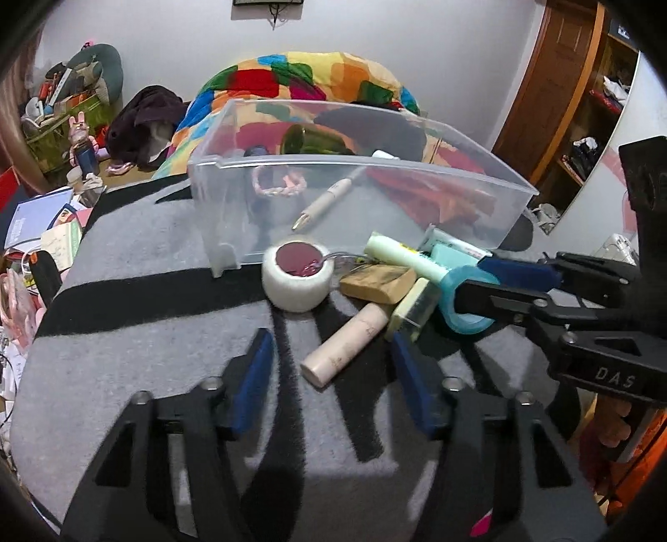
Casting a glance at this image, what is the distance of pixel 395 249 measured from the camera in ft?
0.48

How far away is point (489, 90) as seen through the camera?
1.50 m

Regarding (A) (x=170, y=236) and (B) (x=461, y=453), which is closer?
(B) (x=461, y=453)

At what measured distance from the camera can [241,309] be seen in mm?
136

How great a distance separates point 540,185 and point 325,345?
1.63 m

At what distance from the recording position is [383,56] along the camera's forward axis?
1.27 metres

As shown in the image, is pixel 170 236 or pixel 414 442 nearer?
pixel 414 442

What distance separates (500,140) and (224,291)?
263.4cm

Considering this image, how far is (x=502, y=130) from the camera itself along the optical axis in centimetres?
174.4

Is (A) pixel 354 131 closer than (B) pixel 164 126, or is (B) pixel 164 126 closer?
(A) pixel 354 131

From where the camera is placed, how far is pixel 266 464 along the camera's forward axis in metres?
0.08

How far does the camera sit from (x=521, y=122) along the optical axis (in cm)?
148.9

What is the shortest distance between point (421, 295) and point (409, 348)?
0.04m

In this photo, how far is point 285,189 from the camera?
0.394 ft

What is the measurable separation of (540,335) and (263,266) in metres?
0.14

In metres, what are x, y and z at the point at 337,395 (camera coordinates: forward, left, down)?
(0.111, -0.002, 0.060)

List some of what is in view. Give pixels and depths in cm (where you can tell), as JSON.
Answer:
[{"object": "blue tape roll", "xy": [449, 310], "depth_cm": 12.8}, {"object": "clear plastic bin", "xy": [233, 208]}, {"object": "wooden wardrobe", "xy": [562, 84]}]

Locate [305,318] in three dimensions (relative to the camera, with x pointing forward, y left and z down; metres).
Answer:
(0.139, 0.015, 0.027)
